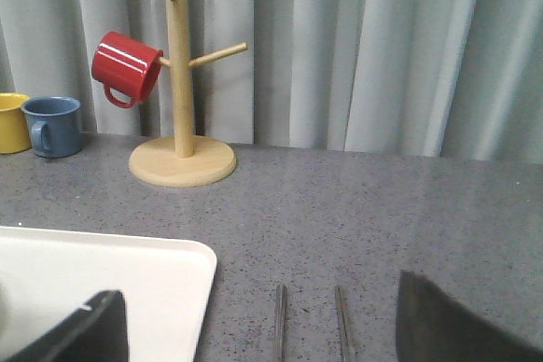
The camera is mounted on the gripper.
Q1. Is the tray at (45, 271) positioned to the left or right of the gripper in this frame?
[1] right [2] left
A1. 2

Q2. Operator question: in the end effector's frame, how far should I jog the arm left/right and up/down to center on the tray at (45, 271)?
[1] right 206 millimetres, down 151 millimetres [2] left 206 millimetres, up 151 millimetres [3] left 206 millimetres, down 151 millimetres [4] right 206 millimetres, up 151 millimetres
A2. 3

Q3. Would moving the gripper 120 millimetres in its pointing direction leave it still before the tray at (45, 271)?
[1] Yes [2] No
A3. 1

